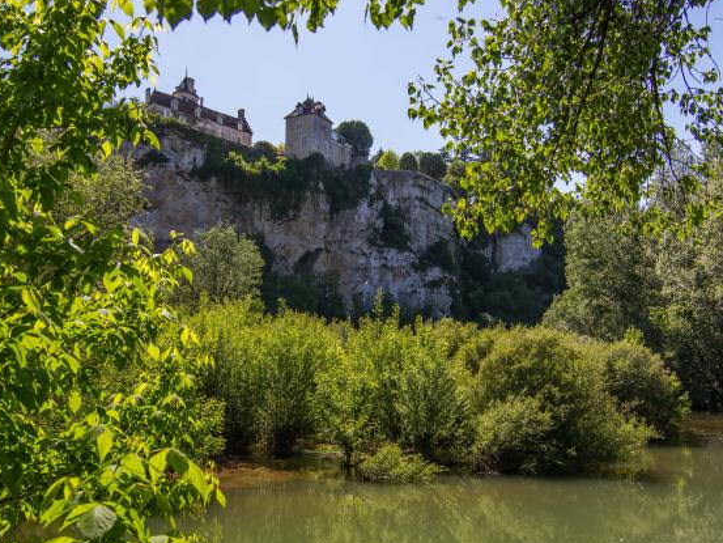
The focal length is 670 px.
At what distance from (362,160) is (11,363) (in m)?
65.4

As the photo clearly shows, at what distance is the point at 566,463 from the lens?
1506cm

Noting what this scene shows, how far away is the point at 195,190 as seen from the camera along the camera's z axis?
168 feet

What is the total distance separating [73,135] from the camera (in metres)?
2.99

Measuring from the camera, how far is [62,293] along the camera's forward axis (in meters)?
2.89

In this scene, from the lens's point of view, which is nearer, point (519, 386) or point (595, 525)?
point (595, 525)

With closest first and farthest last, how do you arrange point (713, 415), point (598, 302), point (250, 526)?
1. point (250, 526)
2. point (713, 415)
3. point (598, 302)

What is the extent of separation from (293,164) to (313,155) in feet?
9.09

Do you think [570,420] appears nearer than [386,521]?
No

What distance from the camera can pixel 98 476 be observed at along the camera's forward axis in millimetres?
2459

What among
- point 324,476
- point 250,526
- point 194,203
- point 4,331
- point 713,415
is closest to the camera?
point 4,331

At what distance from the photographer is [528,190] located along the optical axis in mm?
5639

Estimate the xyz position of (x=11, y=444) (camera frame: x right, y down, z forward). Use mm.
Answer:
(-1495, 736, 2875)

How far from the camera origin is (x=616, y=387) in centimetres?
2059

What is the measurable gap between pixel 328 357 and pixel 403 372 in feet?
7.82

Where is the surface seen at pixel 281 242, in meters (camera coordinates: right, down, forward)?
(-6.69, -2.41, 56.43)

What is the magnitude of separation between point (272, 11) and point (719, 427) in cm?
2725

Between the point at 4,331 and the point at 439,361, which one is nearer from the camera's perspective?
the point at 4,331

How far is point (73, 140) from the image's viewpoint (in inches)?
117

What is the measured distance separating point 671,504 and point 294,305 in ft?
130

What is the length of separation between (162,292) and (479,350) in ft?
52.4

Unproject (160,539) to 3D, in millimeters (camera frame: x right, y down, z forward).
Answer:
(-585, 779, 1964)

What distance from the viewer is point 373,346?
1626 cm
